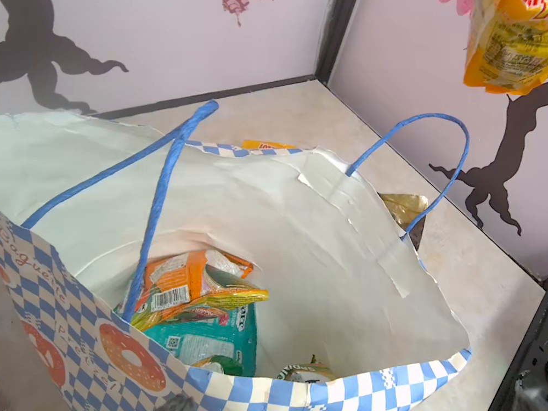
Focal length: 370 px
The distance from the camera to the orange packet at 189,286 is 40 centimetres.
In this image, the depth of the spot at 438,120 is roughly 79 centimetres.
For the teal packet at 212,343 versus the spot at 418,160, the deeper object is the spot at 418,160.
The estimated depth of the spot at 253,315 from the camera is 46 centimetres.
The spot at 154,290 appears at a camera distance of 41 centimetres.
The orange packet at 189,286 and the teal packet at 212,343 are 8 centimetres apart.
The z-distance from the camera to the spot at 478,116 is 71 centimetres.
